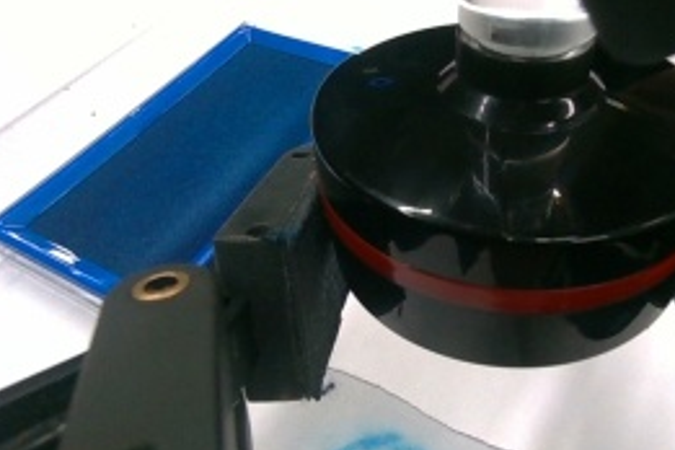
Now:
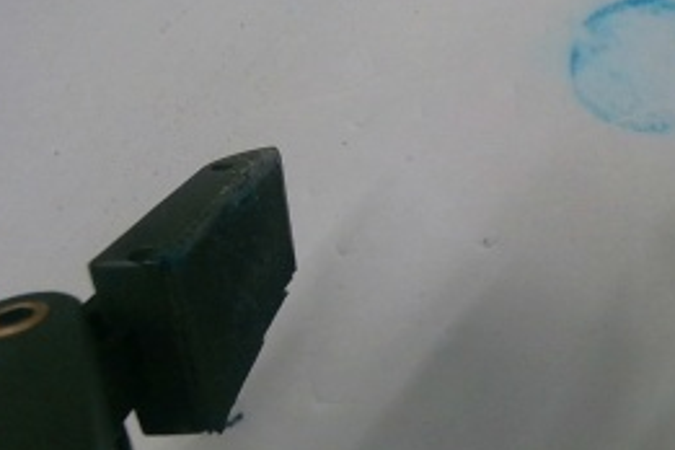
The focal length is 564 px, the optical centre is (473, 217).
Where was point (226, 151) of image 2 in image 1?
out of view
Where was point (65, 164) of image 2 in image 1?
out of view
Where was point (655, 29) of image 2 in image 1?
out of view
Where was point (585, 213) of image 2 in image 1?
out of view
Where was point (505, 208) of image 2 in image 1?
out of view
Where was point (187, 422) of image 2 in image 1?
on the gripper
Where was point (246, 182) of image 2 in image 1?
on the gripper
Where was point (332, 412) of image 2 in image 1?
out of view
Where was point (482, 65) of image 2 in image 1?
out of view
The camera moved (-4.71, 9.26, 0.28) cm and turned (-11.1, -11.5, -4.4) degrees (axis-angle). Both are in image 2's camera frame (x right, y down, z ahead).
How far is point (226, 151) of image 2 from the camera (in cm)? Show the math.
Match in image 1: out of view, so can't triangulate
Depth by eye ~ 16.4 cm
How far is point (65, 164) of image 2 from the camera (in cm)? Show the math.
Match in image 1: out of view, so can't triangulate
Depth by eye ~ 17.5 cm
